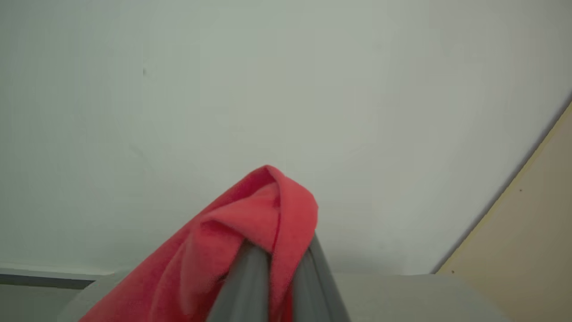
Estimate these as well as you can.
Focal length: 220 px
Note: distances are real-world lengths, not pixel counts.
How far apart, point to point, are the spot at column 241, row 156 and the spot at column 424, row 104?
438 millimeters
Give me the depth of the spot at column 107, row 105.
385 millimeters
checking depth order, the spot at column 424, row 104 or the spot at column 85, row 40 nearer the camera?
The spot at column 85, row 40
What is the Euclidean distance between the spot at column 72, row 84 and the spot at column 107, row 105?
60 millimeters
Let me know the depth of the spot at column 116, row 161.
428 millimeters
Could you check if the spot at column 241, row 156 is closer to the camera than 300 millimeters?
No
